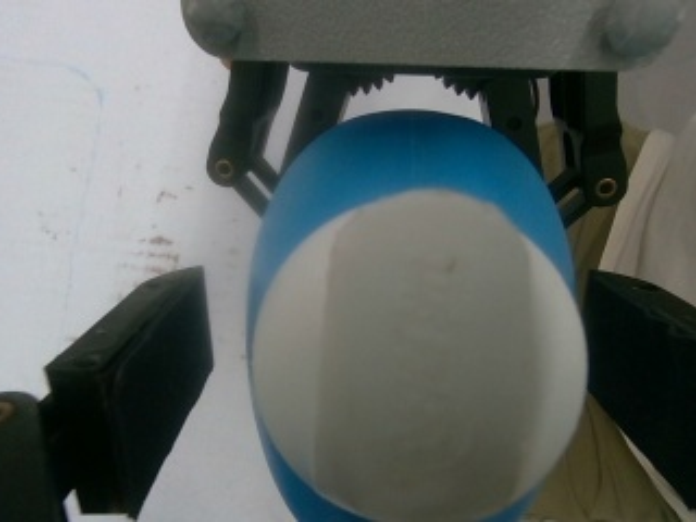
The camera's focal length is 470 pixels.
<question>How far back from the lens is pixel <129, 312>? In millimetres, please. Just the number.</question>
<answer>100</answer>
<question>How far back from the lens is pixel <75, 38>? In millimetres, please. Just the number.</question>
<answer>353</answer>
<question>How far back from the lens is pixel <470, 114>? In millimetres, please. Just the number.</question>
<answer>352</answer>
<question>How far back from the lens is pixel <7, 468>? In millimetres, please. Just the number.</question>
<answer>64</answer>
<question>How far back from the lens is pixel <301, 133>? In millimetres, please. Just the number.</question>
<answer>102</answer>
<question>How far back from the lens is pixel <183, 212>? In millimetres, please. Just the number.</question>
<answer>349</answer>
